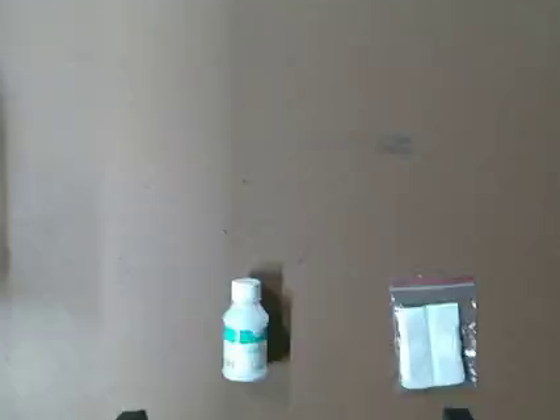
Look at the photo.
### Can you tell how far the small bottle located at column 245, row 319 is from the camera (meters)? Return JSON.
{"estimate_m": 0.507}

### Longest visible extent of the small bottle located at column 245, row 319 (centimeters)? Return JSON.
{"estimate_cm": 10.2}

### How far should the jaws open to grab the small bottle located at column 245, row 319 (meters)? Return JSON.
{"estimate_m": 0.042}

